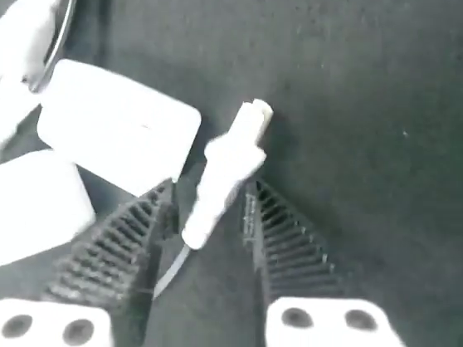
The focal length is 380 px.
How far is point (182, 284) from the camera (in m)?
0.143
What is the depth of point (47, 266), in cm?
15.3
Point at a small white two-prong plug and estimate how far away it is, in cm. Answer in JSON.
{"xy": [223, 164], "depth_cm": 11.7}
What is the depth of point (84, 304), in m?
0.081
